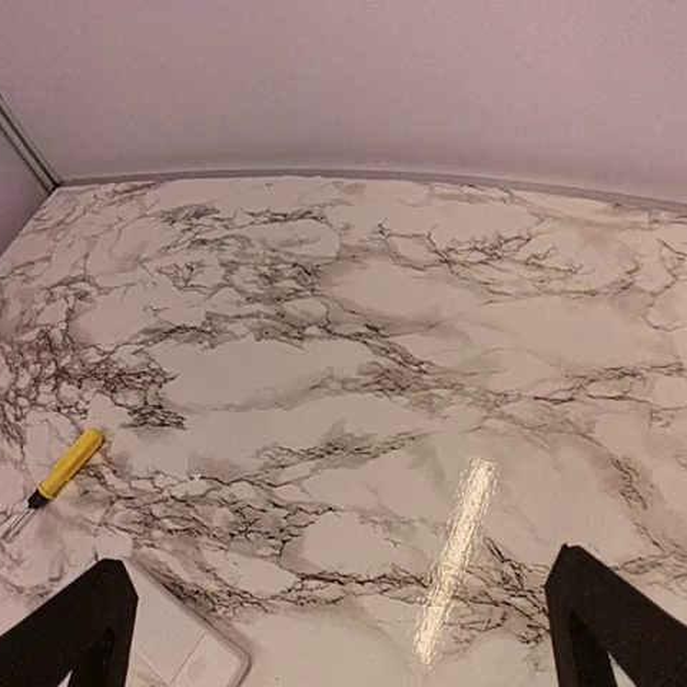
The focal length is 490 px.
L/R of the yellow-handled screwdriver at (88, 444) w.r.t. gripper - left
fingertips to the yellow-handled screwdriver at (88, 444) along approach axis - 258 mm
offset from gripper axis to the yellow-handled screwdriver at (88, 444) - 222 mm to the left, 176 mm down
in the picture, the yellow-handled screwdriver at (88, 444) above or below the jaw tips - above
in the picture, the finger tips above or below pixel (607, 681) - above
